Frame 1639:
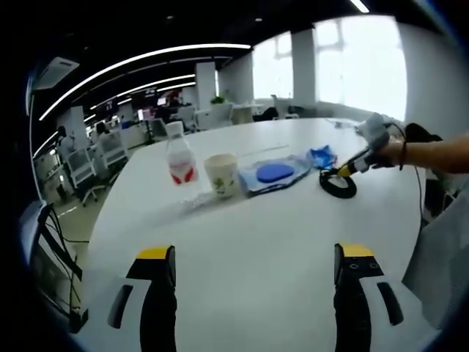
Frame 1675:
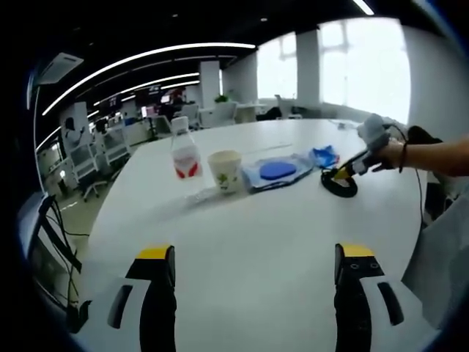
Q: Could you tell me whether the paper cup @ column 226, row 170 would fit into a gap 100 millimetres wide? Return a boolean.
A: True
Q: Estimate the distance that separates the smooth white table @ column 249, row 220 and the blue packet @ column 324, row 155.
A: I'd say 368 millimetres.
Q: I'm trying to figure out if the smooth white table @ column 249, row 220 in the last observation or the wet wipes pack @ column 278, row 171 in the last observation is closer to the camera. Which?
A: the smooth white table
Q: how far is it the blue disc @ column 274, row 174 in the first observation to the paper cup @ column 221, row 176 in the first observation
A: That's roughly 150 millimetres.
